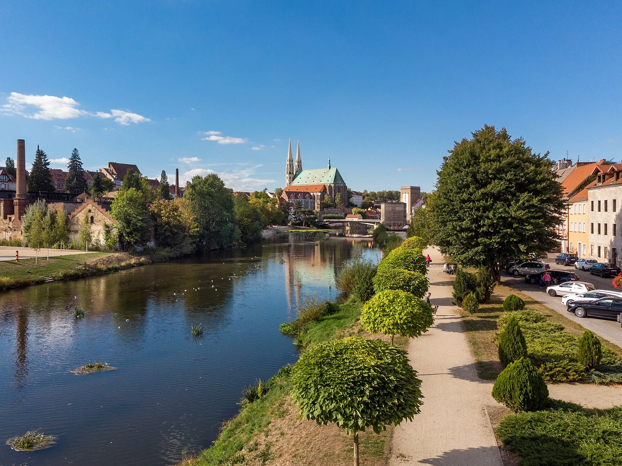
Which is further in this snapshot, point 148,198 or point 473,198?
point 148,198

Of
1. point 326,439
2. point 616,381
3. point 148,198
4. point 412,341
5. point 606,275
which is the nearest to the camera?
point 326,439

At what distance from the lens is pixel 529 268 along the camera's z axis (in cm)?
3313

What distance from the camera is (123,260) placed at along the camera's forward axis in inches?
2067

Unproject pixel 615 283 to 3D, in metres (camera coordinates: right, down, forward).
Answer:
(14.70, 2.44, 20.69)

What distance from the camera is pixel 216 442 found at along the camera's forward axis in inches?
508

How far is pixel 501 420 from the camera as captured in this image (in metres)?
10.6

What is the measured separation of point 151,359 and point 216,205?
2015 inches

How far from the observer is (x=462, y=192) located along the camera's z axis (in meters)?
29.2

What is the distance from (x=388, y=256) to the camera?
30051 millimetres

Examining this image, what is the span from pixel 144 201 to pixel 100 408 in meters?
50.1

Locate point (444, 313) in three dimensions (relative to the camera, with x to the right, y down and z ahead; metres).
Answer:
(7.20, 4.37, 23.36)

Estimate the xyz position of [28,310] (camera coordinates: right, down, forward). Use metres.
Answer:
(-19.50, 5.30, 30.29)

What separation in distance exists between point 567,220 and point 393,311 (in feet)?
137

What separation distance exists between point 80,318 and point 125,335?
5525 millimetres

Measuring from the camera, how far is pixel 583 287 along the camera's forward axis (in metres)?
24.9

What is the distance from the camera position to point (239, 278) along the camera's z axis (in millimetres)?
43740

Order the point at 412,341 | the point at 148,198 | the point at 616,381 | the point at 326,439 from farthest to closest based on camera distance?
the point at 148,198 > the point at 412,341 > the point at 616,381 > the point at 326,439

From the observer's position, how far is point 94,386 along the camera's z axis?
58.1ft

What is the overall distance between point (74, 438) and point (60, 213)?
169ft

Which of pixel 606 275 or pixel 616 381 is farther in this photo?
pixel 606 275

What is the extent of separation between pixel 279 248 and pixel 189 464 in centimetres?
6548

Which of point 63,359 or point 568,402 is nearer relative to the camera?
point 568,402
